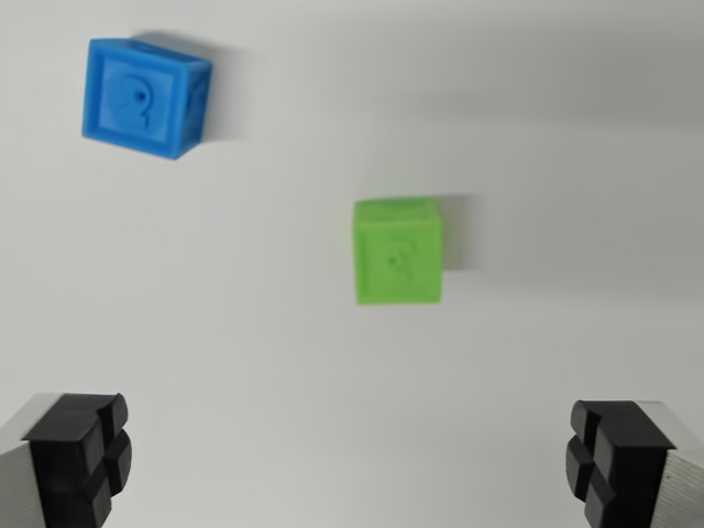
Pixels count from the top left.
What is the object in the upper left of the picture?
It is a blue cube with a raised design on its face.
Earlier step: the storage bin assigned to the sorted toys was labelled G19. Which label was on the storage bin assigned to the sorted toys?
Label G19
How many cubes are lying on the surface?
There are two cubes on the surface.
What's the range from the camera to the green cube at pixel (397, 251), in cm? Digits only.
33.6
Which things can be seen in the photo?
A blue cube, a green cube, a pale tabletop and two black gripper fingers are in view.
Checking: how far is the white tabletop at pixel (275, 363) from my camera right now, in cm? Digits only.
42.3
